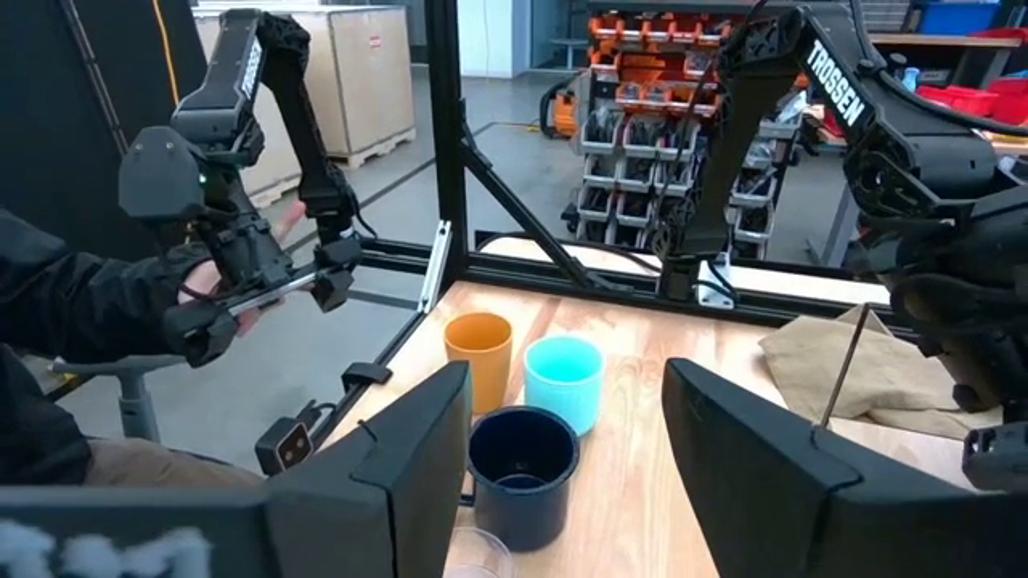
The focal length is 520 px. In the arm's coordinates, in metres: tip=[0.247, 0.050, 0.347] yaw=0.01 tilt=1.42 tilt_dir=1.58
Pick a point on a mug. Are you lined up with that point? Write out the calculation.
Mug: at (522, 466)
Spot straight below the gripper: below the picture
Gap right in the picture ≈ -0.009 m
Gap up in the picture ≈ 0.271 m
Picture right, in the arm's axes = (cos(yaw), sin(yaw)) = (cos(0.01), sin(0.01)) = (1.000, 0.010)
Picture up, in the arm's axes = (-sin(yaw), cos(yaw)) = (-0.010, 1.000)
Move = gap right * picture right + gap up * picture up = -0.009 * (1.000, 0.010) + 0.271 * (-0.010, 1.000) = (-0.012, 0.271) m
New position = tip + move = (0.247, 0.050) + (-0.012, 0.271) = (0.235, 0.321) m
Distance to move = sqrt((-0.012)^2 + 0.271^2) = 0.271 m
Lined up (within 0.02 m)? 0.271 >= 0.02, so no
